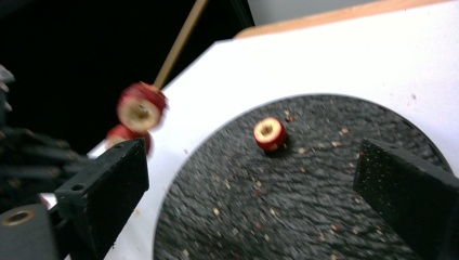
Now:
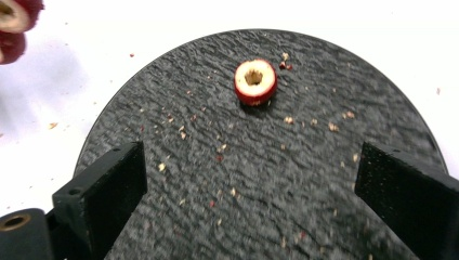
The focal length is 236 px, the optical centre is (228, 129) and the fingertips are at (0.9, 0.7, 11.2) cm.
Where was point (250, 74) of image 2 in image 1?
[264, 129]
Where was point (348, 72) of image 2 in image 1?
[332, 105]
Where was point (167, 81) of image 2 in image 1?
[212, 156]
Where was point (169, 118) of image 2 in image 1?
[216, 178]
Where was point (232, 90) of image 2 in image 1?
[257, 147]
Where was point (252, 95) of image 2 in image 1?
[268, 141]
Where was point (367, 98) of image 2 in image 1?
[352, 116]
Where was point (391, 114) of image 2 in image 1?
[373, 119]
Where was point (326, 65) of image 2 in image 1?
[316, 108]
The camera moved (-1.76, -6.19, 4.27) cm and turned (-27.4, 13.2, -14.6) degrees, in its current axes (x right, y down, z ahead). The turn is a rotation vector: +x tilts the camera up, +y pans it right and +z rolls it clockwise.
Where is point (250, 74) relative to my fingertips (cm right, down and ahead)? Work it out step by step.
In image 1: (264, 129)
Lens distortion: small
With the camera's turn undone = (264, 129) rotated by (27.4, -13.2, 14.6) degrees = (224, 11)
Shift in y = 11 - 74 = -63 px
Pixels from centre = 11 - 129 = -118 px
Depth = (focal length * move down - pixels from centre * move ahead) / shift = (236 * (-6.19) - (-118) * 4.27) / (-63) = (-1460.84 - (-503.86)) / (-63) = -956.98 / (-63) = 15.2 cm
Right of the camera = (x - centre x) * depth / focal length = (250 - 228) * 15.2 / 236 = 1.4 cm
Down from the camera = (y - centre y) * depth / focal length = (74 - 129) * 15.2 / 236 = -3.5 cm
Offset = (right, down, depth) - fingertips = (1.4, -3.5, 15.2) - (0.9, 0.7, 11.2) = (0.5, -4.2, 4.0) cm
Between the fingers? no
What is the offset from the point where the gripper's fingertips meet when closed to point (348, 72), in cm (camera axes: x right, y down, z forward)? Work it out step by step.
In image 1: (332, 105)
Lens distortion: small
With the camera's turn undone = (332, 105) rotated by (27.4, -13.2, 14.6) degrees = (300, 8)
Shift in y = 8 - 72 = -64 px
Pixels from centre = 8 - 129 = -121 px
Depth = (focal length * move down - pixels from centre * move ahead) / shift = (236 * (-6.19) - (-121) * 4.27) / (-64) = (-1460.84 - (-516.67)) / (-64) = -944.17 / (-64) = 14.8 cm
Right of the camera = (x - centre x) * depth / focal length = (348 - 228) * 14.8 / 236 = 7.5 cm
Down from the camera = (y - centre y) * depth / focal length = (72 - 129) * 14.8 / 236 = -3.6 cm
Offset = (right, down, depth) - fingertips = (7.5, -3.6, 14.8) - (0.9, 0.7, 11.2) = (6.6, -4.3, 3.6) cm
Between the fingers? no
